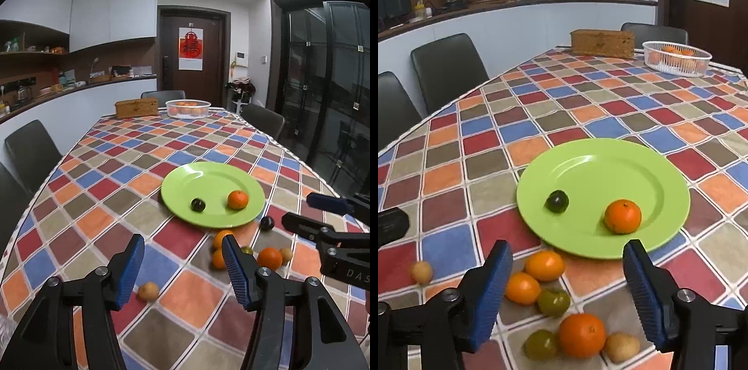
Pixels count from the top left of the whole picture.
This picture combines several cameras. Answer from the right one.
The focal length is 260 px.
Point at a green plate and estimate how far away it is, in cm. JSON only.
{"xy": [606, 168], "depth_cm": 37.4}
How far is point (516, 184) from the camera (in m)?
0.361
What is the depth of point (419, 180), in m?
0.380
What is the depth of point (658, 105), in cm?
56.1
